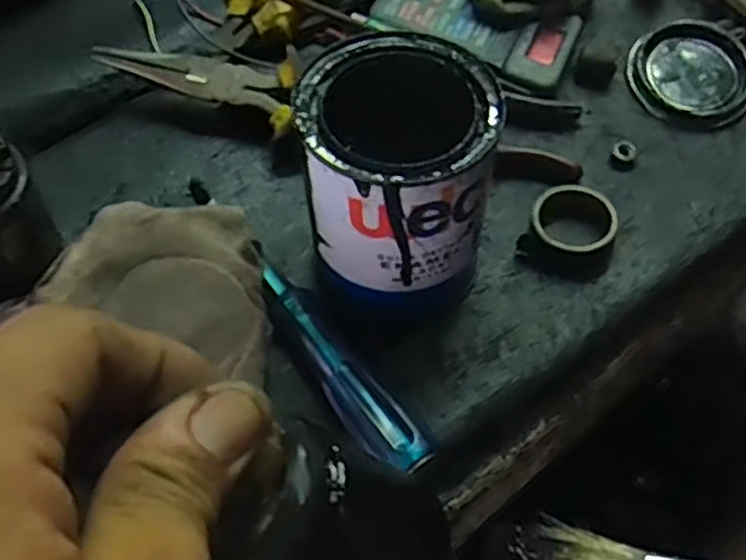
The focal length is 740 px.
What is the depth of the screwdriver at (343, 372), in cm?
32.5
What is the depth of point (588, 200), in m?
0.372
